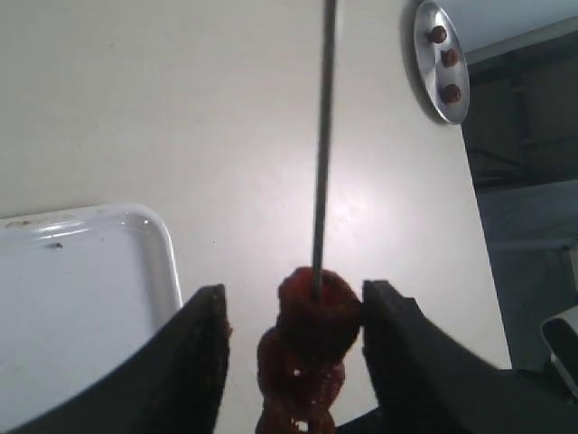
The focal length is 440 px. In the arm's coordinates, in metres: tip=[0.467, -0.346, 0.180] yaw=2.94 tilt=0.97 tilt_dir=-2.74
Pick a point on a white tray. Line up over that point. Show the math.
White tray: at (88, 282)
Spot straight below the gripper: (294, 315)
Offset right in the image ≈ 0.040 m (measured in the arm's xy plane; from this camera angle, the point appears left of the landing spot)
Offset up in the image ≈ -0.001 m
Image right, in the arm's axes = (cos(yaw), sin(yaw)) = (cos(2.94), sin(2.94)) = (-0.980, 0.200)
Image up, in the arm's axes = (-sin(yaw), cos(yaw)) = (-0.200, -0.980)
Move = offset right × image right + offset up × image up = 0.040 × (-0.980, 0.200) + (-0.001) × (-0.200, -0.980) = (-0.039, 0.009) m
Goal = tip + move = (0.467, -0.346) + (-0.039, 0.009) = (0.428, -0.337) m
Distance to move = √((-0.039)² + 0.009²) = 0.040 m
Lined up already (within 0.02 m)? 0.040 ≥ 0.02, so no
